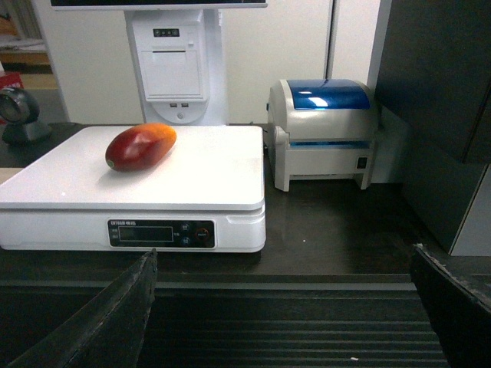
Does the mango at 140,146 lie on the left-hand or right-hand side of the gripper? left
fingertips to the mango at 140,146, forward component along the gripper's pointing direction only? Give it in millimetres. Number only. 310
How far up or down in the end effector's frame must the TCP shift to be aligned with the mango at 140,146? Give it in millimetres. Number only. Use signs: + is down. 86
